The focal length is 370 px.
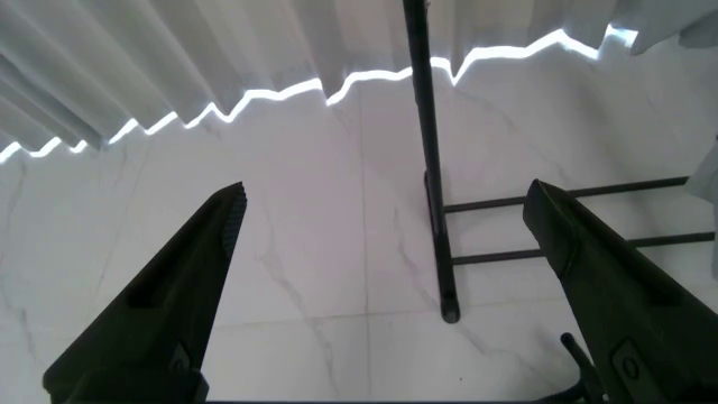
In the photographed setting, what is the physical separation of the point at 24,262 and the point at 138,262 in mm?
406

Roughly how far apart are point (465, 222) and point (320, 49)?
2.207ft

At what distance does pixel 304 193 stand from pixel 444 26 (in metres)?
0.628

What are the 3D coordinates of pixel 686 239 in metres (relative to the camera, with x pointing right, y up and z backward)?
(0.718, -0.074, -0.760)

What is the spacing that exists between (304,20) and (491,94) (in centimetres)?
58.2

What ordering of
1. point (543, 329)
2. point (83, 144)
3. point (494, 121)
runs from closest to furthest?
point (543, 329)
point (494, 121)
point (83, 144)

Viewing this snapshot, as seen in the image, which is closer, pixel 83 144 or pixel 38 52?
pixel 38 52

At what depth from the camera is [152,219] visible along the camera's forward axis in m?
1.085

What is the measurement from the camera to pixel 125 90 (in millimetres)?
1181

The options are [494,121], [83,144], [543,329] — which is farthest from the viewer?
[83,144]

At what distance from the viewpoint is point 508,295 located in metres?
0.783

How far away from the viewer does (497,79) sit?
1.084 m

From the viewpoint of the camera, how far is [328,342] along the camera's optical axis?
811 millimetres

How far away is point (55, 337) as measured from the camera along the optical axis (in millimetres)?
942

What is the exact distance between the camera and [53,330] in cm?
95.6

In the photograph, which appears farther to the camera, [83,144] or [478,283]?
[83,144]

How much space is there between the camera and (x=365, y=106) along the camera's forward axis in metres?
1.147

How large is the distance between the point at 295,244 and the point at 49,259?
0.772m

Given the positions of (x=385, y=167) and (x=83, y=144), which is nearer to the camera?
(x=385, y=167)

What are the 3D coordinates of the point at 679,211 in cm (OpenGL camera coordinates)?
(73.3, -1.5, -79.1)

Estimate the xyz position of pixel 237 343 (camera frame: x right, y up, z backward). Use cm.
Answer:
(-26.6, -32.7, -85.1)

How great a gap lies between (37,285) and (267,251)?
2.293ft

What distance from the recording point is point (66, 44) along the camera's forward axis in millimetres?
1041
